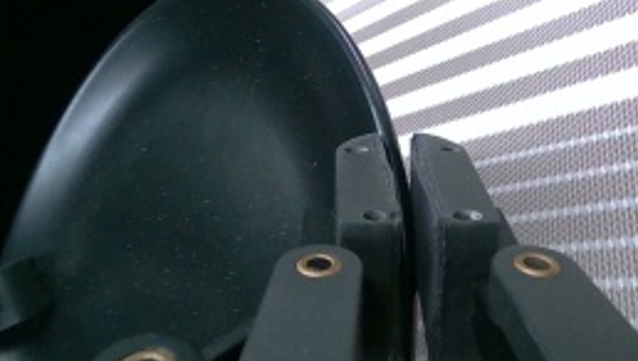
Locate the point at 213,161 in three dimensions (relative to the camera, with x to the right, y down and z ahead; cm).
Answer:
(-3.6, -0.7, 18.8)

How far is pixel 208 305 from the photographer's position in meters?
0.178

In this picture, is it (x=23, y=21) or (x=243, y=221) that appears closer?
(x=243, y=221)

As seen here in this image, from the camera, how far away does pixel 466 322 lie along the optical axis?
3.04 inches

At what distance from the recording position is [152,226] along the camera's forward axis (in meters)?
0.210

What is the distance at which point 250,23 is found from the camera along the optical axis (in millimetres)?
176

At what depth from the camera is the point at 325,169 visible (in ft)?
0.452

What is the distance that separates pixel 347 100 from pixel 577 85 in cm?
11.5

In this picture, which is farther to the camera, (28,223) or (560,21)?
(28,223)

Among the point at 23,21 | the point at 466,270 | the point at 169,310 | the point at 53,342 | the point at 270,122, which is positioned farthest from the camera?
the point at 23,21

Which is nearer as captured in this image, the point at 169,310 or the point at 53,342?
the point at 169,310

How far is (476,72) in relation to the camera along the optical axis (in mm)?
234

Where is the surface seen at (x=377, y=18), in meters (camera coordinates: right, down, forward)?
(0.034, -0.093, 0.302)

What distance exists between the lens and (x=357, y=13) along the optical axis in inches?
12.54

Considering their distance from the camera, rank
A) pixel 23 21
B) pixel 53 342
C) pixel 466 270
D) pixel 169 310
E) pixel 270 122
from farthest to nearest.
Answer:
1. pixel 23 21
2. pixel 53 342
3. pixel 169 310
4. pixel 270 122
5. pixel 466 270

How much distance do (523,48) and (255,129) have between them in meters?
0.122

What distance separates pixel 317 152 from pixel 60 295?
0.150 meters

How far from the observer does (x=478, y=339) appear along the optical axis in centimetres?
7.5

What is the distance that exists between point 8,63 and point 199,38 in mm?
1087

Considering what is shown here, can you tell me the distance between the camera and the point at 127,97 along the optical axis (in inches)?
8.77

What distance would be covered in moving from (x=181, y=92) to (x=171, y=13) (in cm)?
3.2

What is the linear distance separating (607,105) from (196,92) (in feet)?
0.484

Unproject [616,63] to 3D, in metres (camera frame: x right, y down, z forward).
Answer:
(0.108, -0.043, 0.186)
